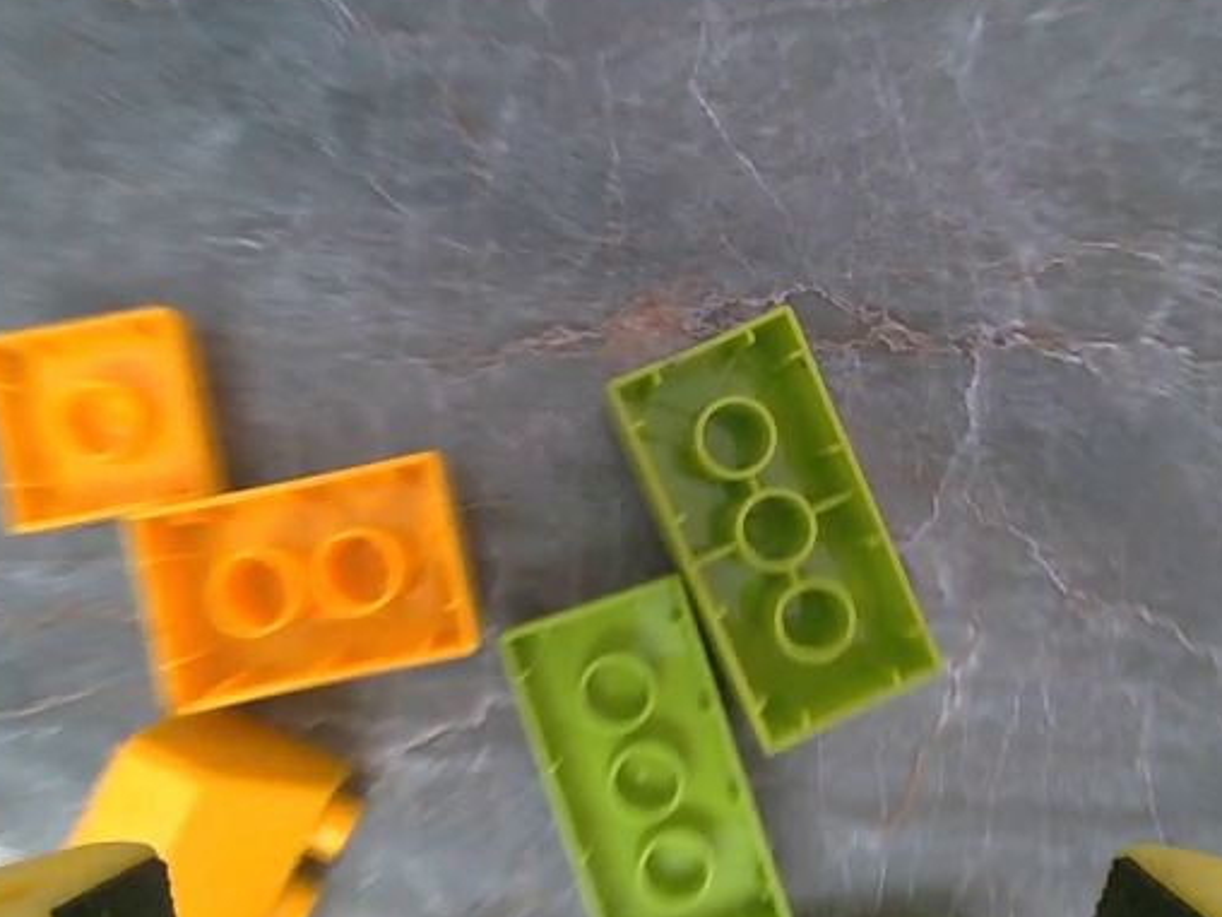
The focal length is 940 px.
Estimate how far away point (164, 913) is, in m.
0.09
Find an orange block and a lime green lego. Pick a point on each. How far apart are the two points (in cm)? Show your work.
Orange block: at (313, 578), depth ≈ 14.5 cm
Lime green lego: at (768, 516), depth ≈ 15.3 cm
Gap in the image plane ≈ 7.2 cm
Depth gap = 15.3 - 14.5 = 0.8 cm
Straight-line distance = sqrt(gap in the image plane^2 + depth gap^2) = sqrt(7.2^2 + 0.8^2) = 7.2 cm
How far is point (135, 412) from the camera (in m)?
0.15
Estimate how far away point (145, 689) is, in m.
0.17
